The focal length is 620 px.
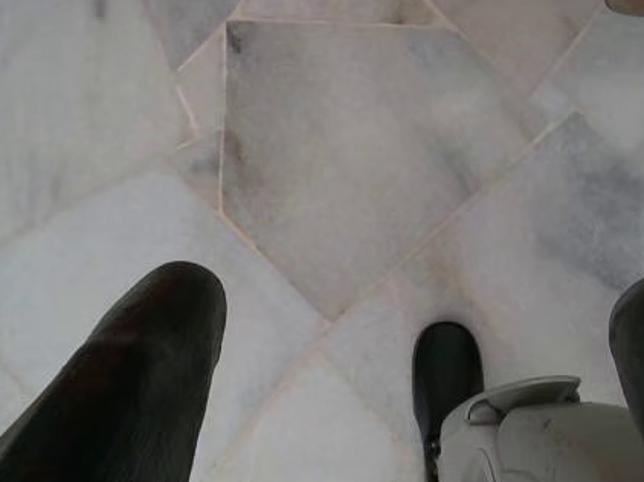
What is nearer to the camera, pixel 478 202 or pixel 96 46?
pixel 478 202

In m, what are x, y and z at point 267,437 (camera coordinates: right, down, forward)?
(-0.056, 0.204, 0.638)

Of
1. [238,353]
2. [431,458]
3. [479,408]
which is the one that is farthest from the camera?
[238,353]

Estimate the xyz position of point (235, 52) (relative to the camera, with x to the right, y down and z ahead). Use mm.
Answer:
(-91, -200, 685)

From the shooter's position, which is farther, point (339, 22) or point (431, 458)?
point (339, 22)

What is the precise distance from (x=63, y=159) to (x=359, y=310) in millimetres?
364

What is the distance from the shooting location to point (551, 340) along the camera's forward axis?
604 mm

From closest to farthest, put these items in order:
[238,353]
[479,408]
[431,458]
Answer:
1. [479,408]
2. [431,458]
3. [238,353]

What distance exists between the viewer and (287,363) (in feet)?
2.107

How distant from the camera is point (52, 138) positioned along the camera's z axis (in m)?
0.712

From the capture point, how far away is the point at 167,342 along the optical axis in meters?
0.080

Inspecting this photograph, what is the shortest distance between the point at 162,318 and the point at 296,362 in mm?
568

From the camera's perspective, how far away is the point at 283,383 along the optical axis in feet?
2.103

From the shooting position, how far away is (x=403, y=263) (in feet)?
2.080

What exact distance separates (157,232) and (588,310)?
1.496 ft

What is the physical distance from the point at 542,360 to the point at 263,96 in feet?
1.311

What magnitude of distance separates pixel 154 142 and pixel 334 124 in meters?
0.195

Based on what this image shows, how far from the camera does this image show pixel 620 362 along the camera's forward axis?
0.097m

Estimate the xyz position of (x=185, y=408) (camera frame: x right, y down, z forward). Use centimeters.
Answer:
(-1.8, 2.2, 8.2)

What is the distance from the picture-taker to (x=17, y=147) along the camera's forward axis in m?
0.719

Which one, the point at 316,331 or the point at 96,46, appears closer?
the point at 316,331

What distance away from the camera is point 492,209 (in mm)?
627

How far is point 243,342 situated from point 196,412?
57.3 centimetres
